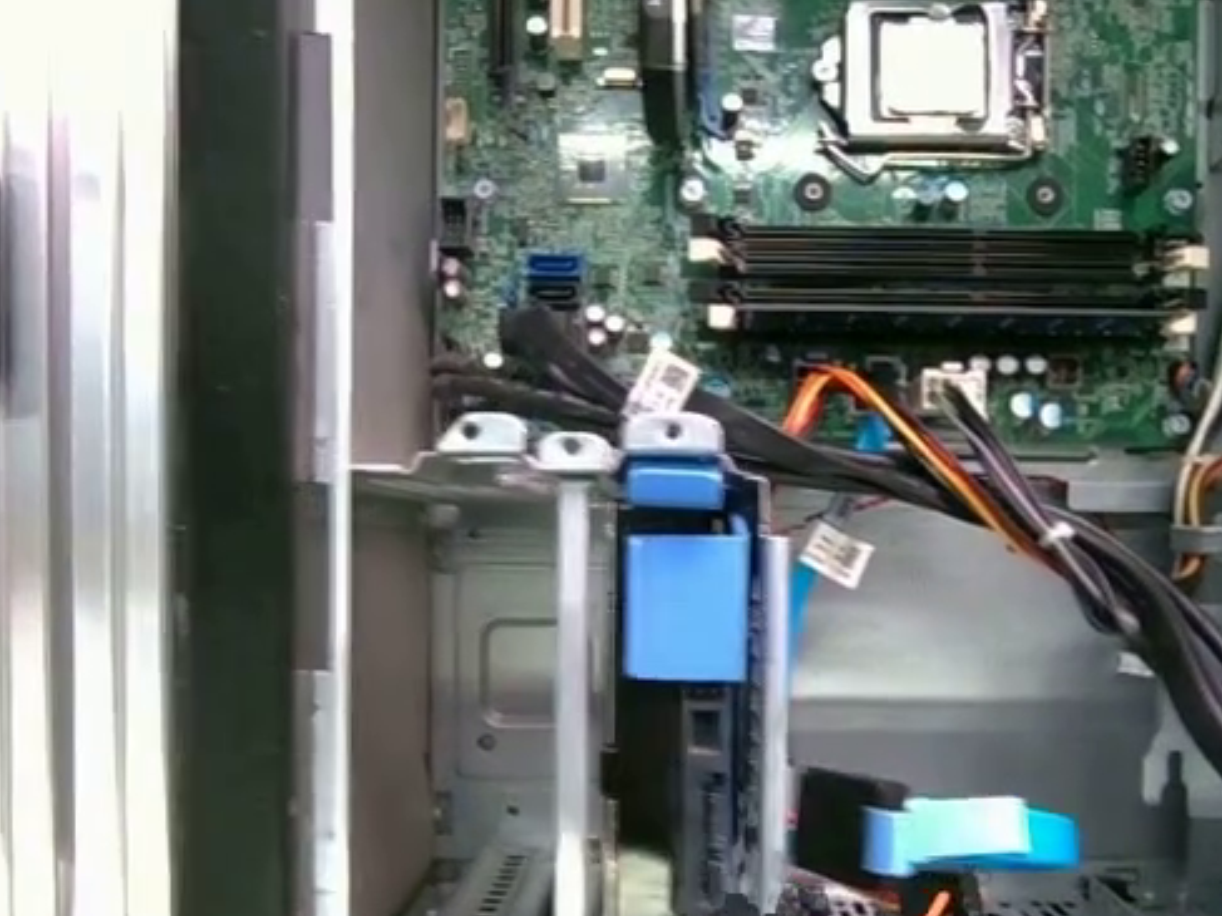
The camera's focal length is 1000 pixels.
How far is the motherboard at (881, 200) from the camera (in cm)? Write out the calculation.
Physical size ≈ 24.0 cm
Edge pixels: (442, 200), (1198, 200)
Size in the image = 1198 - 442 = 756 px
Distance from the camera = focal length · physical size / size in the image = 1000 · 24.0 / 756 = 31.7 cm
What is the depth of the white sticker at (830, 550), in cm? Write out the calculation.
Physical size ≈ 1.9 cm
Edge pixels: (807, 539), (865, 568)
Size in the image = √((865 - 807)² + (568 - 539)²) = 65 px
Distance from the camera = focal length · physical size / size in the image = 1000 · 1.9 / 65 = 29.2 cm
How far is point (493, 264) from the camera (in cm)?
31.6
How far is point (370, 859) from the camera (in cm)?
24.4
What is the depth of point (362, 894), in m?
0.237
